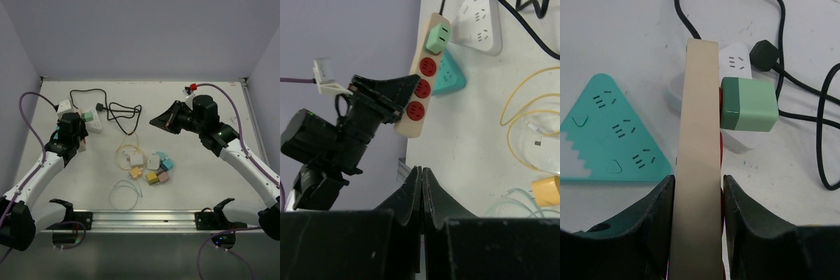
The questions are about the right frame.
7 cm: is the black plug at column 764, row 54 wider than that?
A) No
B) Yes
A
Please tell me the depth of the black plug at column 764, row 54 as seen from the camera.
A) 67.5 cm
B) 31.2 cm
B
